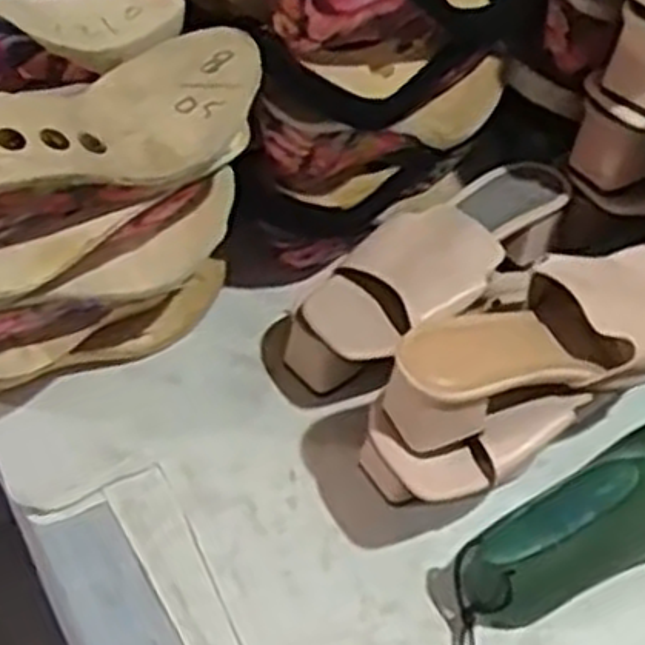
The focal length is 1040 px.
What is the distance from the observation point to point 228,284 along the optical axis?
822 mm

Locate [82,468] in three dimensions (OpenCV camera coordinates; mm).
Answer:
(-166, 100, 721)

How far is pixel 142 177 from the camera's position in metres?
0.581

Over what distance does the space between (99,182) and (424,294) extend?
27.1cm

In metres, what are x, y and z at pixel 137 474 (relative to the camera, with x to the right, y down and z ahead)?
(-0.128, 0.104, 0.725)

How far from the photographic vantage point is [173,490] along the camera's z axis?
2.365 ft

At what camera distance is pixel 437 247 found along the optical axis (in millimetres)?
740

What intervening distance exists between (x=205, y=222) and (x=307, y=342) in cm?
13.7

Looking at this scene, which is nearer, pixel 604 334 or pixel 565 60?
pixel 604 334

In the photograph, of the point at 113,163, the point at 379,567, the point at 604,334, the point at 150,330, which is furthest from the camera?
the point at 150,330

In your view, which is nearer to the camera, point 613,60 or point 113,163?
point 113,163

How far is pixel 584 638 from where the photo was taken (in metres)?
0.685

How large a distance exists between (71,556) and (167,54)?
0.329 m

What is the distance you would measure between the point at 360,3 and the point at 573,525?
0.329 meters

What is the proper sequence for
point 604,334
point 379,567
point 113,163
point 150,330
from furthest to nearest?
point 150,330 → point 379,567 → point 604,334 → point 113,163

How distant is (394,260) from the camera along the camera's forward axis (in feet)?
2.452

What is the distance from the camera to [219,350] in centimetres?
79.9

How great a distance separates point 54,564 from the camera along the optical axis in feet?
2.247

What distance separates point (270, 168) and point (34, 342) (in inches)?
7.75

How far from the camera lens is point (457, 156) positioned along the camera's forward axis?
85.1cm

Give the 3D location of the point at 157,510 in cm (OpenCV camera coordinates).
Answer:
(-11.2, 12.6, 71.5)

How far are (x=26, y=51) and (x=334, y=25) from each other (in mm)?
190

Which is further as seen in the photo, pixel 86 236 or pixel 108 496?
pixel 108 496
